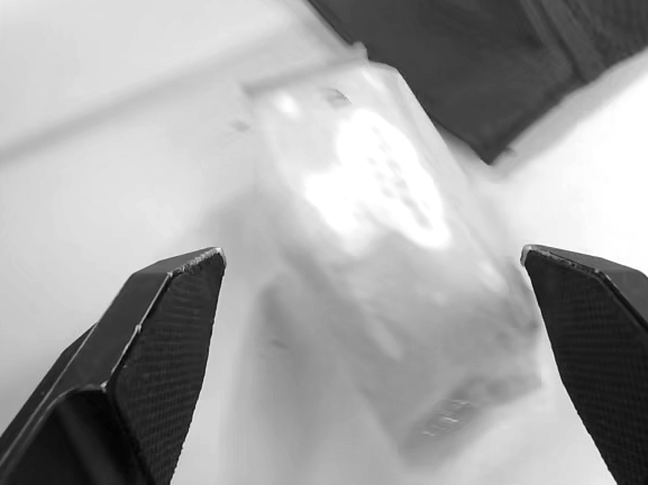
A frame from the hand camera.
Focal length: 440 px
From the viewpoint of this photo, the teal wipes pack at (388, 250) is 9.6 centimetres away.
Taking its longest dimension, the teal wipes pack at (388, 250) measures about 9.7 centimetres.
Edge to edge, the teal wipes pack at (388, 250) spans 4.7 centimetres.
